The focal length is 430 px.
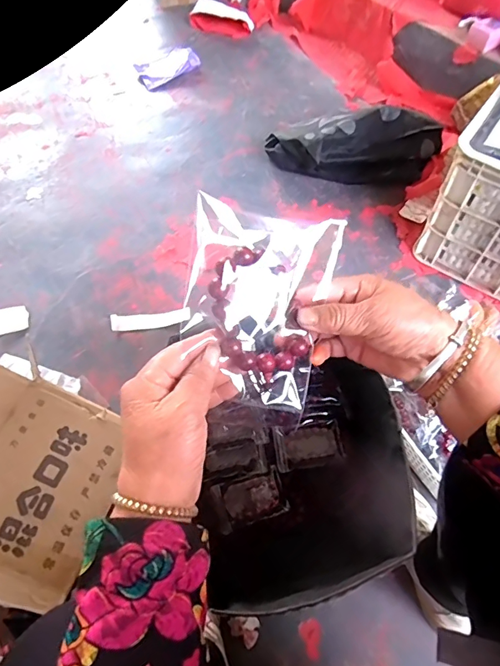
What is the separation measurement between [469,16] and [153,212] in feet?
3.523

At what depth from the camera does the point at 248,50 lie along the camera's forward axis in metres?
1.567

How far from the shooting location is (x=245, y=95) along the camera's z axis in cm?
142.1

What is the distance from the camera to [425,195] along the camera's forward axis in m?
1.124

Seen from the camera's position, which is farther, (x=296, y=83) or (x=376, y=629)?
(x=296, y=83)

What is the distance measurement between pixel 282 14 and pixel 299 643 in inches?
78.80

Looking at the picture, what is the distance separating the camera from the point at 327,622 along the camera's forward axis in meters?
0.674

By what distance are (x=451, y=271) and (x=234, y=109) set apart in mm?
857

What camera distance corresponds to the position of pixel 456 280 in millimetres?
1003

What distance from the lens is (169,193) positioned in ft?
3.911

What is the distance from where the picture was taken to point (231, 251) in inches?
12.05

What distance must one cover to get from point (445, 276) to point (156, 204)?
74.6 cm

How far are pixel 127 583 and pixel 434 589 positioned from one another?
53.8 centimetres

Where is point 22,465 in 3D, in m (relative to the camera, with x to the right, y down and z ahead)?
(-0.321, 0.187, 0.613)

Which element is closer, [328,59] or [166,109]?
[166,109]

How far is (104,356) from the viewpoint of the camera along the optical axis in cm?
91.7

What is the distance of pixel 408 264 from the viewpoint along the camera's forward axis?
40.88 inches

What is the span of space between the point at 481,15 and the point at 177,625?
1596mm

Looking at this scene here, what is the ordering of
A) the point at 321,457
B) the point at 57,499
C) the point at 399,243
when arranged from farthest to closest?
the point at 399,243, the point at 321,457, the point at 57,499

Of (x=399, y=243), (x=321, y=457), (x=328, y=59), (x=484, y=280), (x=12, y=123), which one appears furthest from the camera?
(x=328, y=59)

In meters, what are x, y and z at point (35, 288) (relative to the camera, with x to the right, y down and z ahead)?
(-0.500, -0.104, 1.013)

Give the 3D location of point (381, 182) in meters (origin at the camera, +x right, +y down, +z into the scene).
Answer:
(0.356, -0.410, 1.179)

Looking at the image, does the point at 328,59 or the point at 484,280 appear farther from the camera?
the point at 328,59
